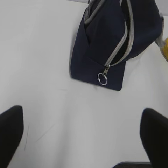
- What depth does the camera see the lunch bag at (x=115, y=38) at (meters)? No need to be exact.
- approx. 0.33 m
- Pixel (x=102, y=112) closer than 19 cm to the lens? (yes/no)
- no
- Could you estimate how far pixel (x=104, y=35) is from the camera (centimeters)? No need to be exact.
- approx. 33 cm
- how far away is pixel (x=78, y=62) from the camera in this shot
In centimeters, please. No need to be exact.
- approx. 41 cm
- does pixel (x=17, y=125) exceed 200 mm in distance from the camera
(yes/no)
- no
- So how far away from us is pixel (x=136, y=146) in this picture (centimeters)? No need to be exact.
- approx. 37 cm
